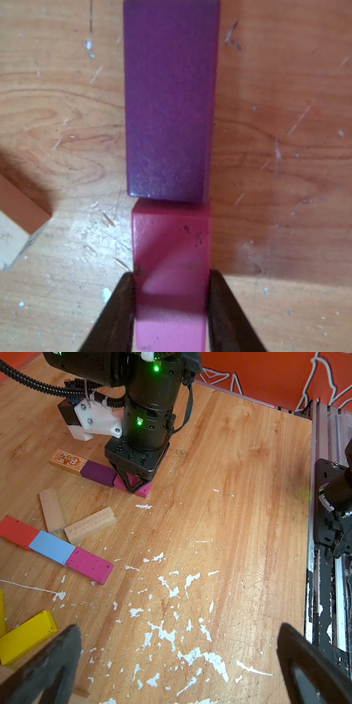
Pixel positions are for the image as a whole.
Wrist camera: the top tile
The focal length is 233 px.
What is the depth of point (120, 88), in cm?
9.0
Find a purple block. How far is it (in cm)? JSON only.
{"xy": [170, 93], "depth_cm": 7.3}
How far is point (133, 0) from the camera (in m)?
0.07
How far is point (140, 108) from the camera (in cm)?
7.6
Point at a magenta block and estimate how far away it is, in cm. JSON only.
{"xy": [170, 237], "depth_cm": 8.1}
